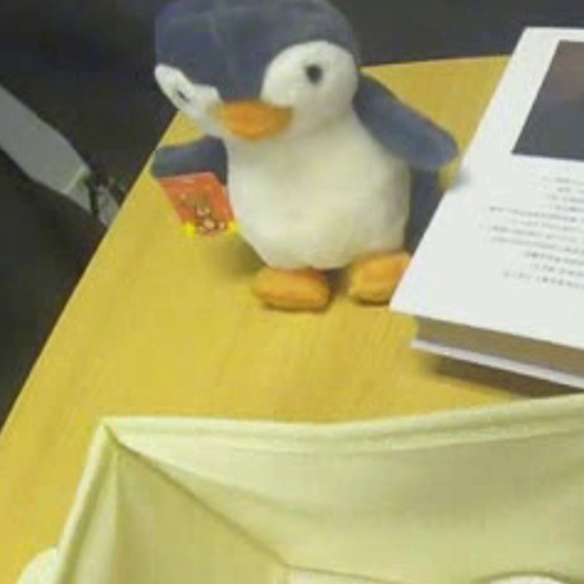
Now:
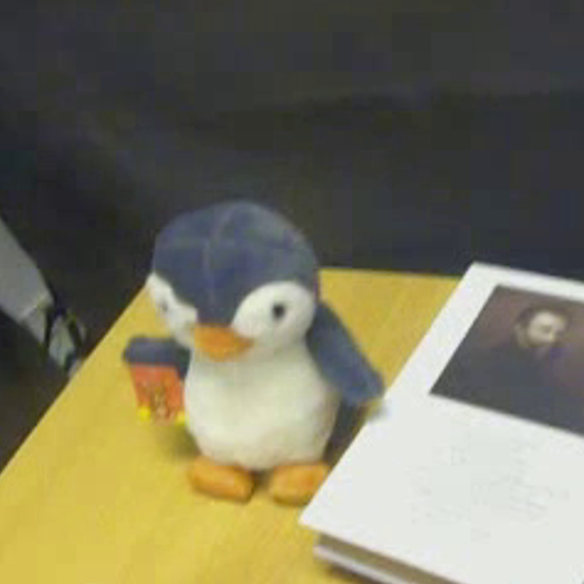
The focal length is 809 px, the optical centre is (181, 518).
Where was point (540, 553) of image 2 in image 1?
out of view
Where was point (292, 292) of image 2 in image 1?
[324, 52]
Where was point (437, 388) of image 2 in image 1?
[521, 146]
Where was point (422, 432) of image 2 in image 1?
[515, 192]
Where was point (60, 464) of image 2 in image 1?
[115, 316]
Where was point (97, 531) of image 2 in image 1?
[159, 374]
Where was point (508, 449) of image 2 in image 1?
out of view
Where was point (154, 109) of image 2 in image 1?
out of view
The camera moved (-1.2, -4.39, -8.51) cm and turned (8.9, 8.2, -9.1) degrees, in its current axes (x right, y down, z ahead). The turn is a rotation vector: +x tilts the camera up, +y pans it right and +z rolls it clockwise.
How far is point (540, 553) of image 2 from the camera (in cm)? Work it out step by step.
Match in image 1: out of view, so can't triangulate
Depth: about 41.1 cm
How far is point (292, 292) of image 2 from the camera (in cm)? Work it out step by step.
Match in image 1: (324, 52)
Lens distortion: too large to triangulate
Depth: about 45.8 cm
